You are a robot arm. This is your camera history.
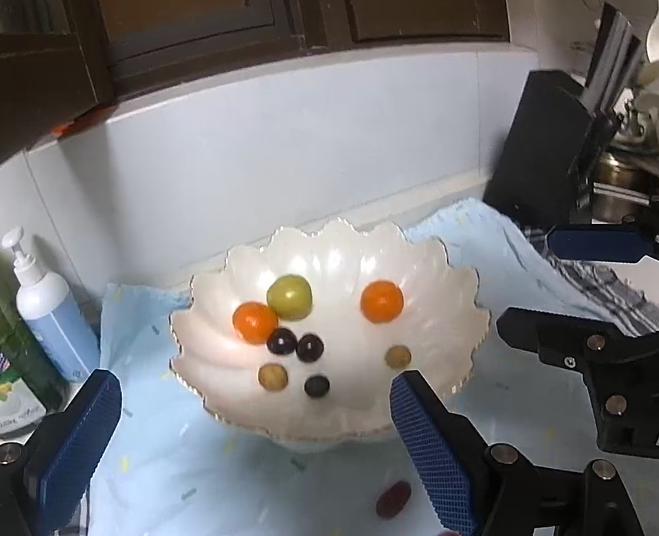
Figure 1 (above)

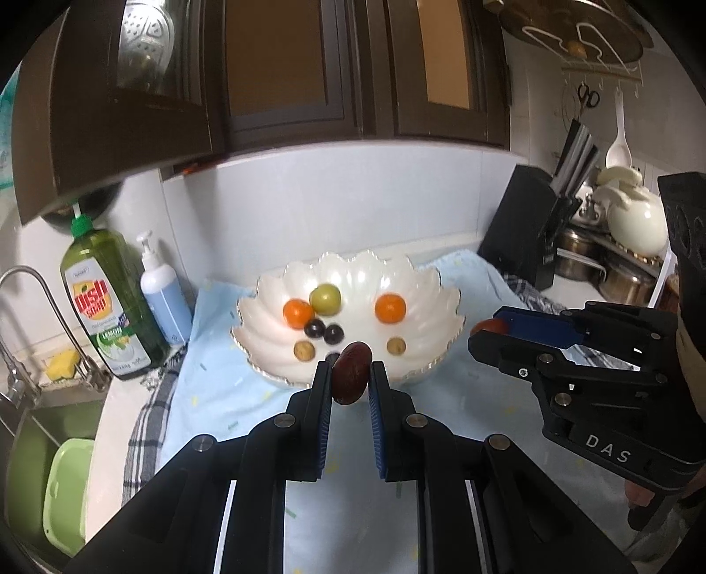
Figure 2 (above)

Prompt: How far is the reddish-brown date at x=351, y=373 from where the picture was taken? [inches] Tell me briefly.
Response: Estimated at 4.6 inches.

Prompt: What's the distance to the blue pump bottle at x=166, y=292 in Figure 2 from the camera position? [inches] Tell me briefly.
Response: Approximately 12.4 inches.

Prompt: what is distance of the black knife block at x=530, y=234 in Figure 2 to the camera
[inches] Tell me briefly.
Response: Depth: 15.5 inches.

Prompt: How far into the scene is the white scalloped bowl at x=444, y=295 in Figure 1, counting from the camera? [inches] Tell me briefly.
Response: Approximately 14.6 inches.

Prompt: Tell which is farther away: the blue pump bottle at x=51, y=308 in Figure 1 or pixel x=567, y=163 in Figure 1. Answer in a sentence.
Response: Pixel x=567, y=163 in Figure 1 is further.

